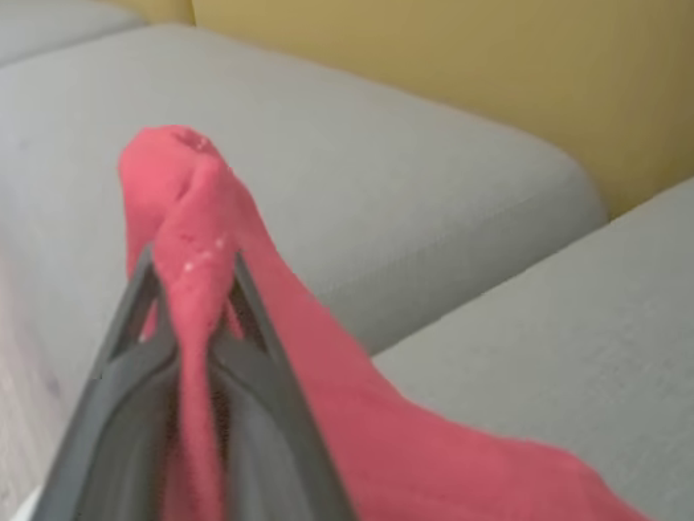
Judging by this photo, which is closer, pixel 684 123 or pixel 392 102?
pixel 684 123

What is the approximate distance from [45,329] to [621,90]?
68.2 cm

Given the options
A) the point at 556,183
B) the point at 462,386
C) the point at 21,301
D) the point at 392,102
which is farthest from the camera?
the point at 21,301

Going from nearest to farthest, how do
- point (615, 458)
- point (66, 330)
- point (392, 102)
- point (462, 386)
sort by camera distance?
point (615, 458)
point (462, 386)
point (66, 330)
point (392, 102)

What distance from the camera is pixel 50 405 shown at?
36.40 inches

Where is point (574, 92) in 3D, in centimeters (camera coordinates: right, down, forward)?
(25.3, -19.3, 80.0)

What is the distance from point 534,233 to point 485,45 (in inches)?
11.71

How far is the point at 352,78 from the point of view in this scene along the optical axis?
3.184ft

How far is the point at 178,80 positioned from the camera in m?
0.99

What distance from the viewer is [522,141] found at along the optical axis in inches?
30.79

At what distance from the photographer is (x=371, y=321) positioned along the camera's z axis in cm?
60.0

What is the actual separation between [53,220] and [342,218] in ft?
1.09

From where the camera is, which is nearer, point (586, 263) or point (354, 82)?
point (586, 263)

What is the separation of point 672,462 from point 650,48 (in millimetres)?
502

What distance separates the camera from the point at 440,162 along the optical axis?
717mm

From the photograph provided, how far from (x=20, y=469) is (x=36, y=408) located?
11.0 centimetres

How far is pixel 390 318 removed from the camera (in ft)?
2.00

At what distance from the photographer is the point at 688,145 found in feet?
2.58

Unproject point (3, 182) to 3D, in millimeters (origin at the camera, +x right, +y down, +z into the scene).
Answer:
(-499, -112, 866)

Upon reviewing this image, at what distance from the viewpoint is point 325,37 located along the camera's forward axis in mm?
1123

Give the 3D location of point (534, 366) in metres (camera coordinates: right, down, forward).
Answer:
(0.111, 0.064, 0.439)

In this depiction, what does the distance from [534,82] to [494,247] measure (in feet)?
0.89

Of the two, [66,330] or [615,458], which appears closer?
[615,458]
